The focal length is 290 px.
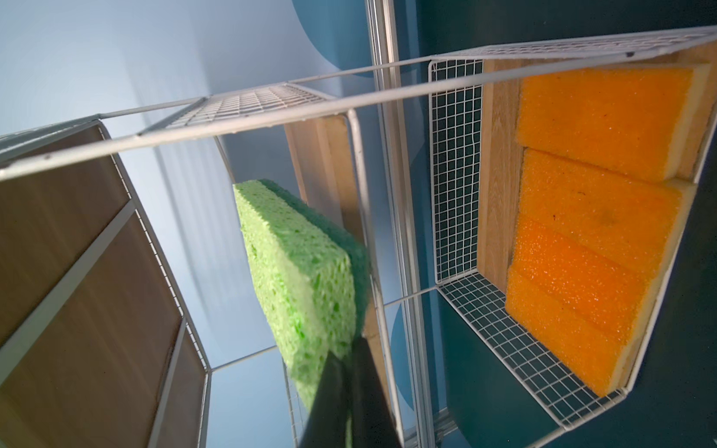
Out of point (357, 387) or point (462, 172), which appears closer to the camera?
point (357, 387)

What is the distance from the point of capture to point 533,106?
268mm

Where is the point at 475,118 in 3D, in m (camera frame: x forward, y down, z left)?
(0.367, -0.126, -0.147)

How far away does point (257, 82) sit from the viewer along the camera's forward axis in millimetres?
389

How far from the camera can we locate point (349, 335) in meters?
0.088

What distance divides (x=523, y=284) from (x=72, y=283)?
402 millimetres

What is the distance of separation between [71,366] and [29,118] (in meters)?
0.344

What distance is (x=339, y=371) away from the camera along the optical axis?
0.083 m

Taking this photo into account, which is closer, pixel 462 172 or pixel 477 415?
pixel 462 172

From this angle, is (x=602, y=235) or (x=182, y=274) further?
(x=182, y=274)

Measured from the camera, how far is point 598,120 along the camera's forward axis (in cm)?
22.5

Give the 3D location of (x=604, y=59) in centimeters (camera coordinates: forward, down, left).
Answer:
(13.7, -7.3, -11.6)

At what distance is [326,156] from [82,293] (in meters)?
0.176

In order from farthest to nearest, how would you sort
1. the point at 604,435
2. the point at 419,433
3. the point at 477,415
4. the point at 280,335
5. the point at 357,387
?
the point at 419,433, the point at 477,415, the point at 604,435, the point at 280,335, the point at 357,387

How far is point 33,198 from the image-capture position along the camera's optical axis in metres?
0.148

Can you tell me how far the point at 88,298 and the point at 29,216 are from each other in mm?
57

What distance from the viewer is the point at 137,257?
0.250 m

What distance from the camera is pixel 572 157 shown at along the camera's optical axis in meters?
0.252

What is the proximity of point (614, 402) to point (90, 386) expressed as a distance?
0.423m

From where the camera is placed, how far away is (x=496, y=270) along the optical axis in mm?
425

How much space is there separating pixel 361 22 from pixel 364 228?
1.299 feet

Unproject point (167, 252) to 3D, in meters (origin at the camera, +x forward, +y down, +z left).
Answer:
(0.422, 0.038, 0.283)

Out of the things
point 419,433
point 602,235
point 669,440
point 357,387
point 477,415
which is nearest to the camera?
point 357,387
